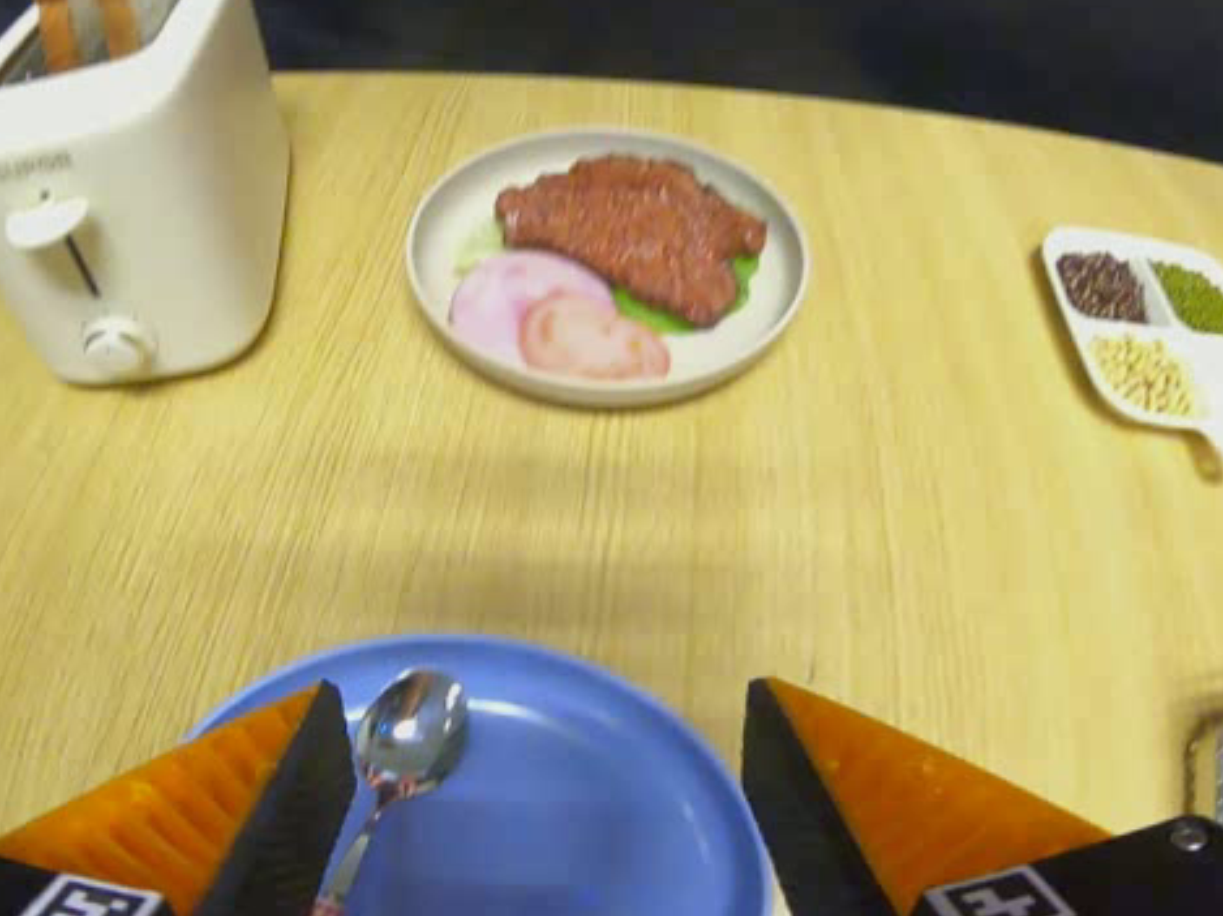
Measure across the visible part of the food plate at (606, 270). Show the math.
True span: about 20.7 cm
Edges: (408, 267), (807, 267)
Span in pixels = 807 - 408 = 399 px
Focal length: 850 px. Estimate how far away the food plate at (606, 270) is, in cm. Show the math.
Distance from the camera = focal length * true span / span in pixels = 850 * 20.7 / 399 = 44.1 cm
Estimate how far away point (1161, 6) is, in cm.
50.9
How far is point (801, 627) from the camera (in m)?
0.305
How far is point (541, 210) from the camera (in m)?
0.448
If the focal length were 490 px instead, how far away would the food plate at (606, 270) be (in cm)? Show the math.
Distance from the camera = focal length * true span / span in pixels = 490 * 20.7 / 399 = 25.4 cm
